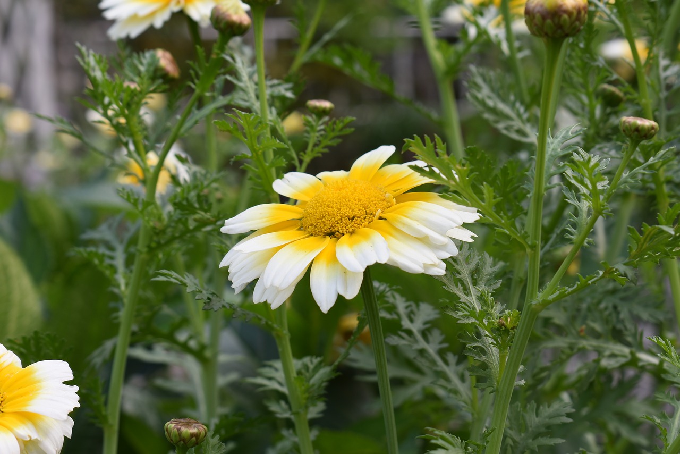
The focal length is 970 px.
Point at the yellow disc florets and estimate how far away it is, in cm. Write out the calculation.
Position in the image: (344, 208)
Endpoints: (300, 222), (390, 194)
Size in pixels = √((390 − 300)² + (222 − 194)²) = 94 px
Physical size ≈ 2.2 cm
Depth = focal length × physical size ÷ size in pixels = 970 × 2.2 ÷ 94 = 22.7 cm
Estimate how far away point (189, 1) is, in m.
0.300
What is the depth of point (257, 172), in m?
0.240
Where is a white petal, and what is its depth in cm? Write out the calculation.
Position in the image: (332, 278)
Endpoints: (328, 242), (334, 303)
Size in pixels = √((334 − 328)² + (303 − 242)²) = 61 px
Physical size ≈ 1.3 cm
Depth = focal length × physical size ÷ size in pixels = 970 × 1.3 ÷ 61 = 20.7 cm
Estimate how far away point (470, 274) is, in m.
0.226
